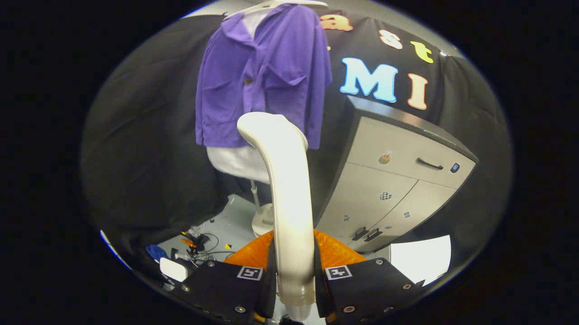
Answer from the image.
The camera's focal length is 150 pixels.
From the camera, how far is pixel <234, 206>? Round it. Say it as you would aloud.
One hundred twenty centimetres.
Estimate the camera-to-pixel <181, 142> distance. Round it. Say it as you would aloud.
Seventy-four centimetres.
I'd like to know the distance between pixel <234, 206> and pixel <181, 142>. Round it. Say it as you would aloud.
Seventy-six centimetres.
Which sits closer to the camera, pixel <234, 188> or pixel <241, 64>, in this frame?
Pixel <241, 64>.
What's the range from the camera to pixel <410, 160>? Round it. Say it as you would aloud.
Thirty-two centimetres.
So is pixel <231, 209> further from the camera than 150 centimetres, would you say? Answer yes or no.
No.
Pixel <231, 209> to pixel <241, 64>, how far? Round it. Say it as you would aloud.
One hundred twenty-two centimetres.
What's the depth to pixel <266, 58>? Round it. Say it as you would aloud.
Twenty-five centimetres.
